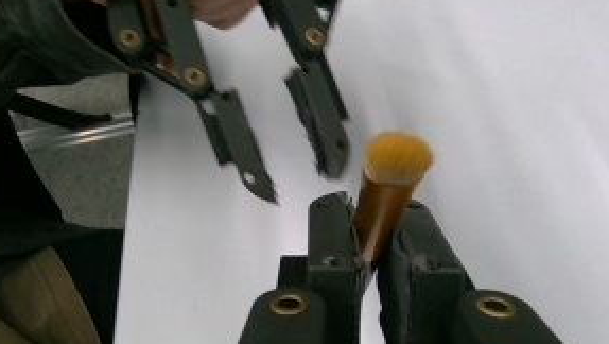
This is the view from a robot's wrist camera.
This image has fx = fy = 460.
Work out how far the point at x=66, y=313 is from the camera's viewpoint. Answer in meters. I'd estimate 0.346 metres.
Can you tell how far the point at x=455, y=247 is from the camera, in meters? 0.240 metres from the camera.
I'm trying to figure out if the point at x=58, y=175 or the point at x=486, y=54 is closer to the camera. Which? The point at x=486, y=54 is closer to the camera.
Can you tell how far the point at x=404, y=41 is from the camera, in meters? It's roughly 0.346 metres from the lens.
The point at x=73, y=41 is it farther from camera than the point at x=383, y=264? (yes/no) yes
